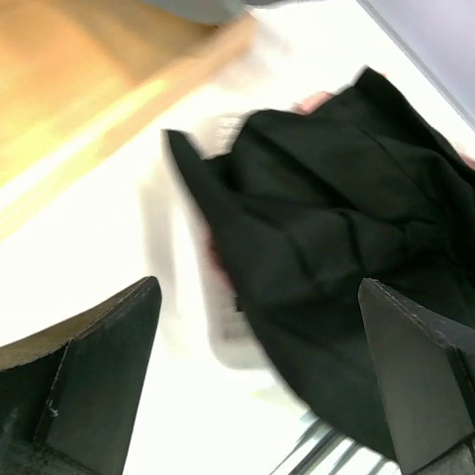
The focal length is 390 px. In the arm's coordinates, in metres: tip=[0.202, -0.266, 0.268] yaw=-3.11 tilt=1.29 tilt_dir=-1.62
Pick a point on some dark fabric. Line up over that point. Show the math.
Dark fabric: at (343, 193)
Going straight down, the gripper lands at: (191, 362)
Offset right in the picture ≈ 0.106 m
Offset up in the picture ≈ 0.135 m
Picture right, in the arm's axes = (cos(yaw), sin(yaw)) = (cos(-3.11), sin(-3.11)) = (-1.000, -0.032)
Picture up, in the arm's axes = (-sin(yaw), cos(yaw)) = (0.032, -1.000)
Move = offset right · picture right + offset up · picture up = 0.106 · (-1.000, -0.032) + 0.135 · (0.032, -1.000) = (-0.102, -0.138) m
New position = tip + move = (0.202, -0.266) + (-0.102, -0.138) = (0.100, -0.404) m
Distance to move = √((-0.102)² + (-0.138)²) = 0.172 m
Already lined up (within 0.02 m)? 0.172 ≥ 0.02, so no
